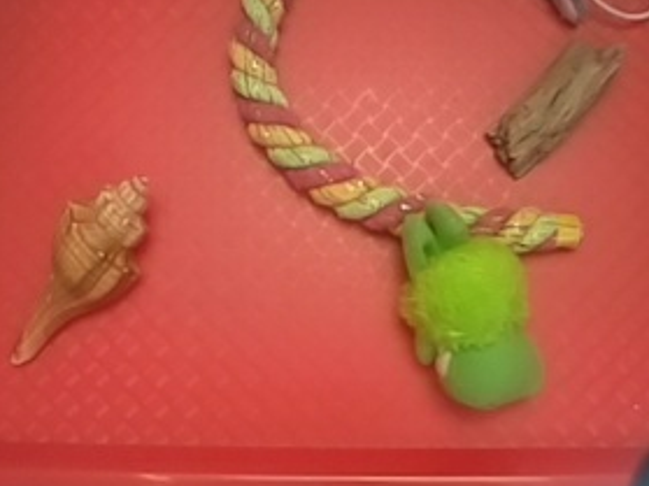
camera-to-surface at x=366, y=291 distance: 29.2 cm
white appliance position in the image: white appliance not visible
the shell depth (from camera): 27.0 cm
the surface at x=487, y=422 distance to camera: 28.4 cm
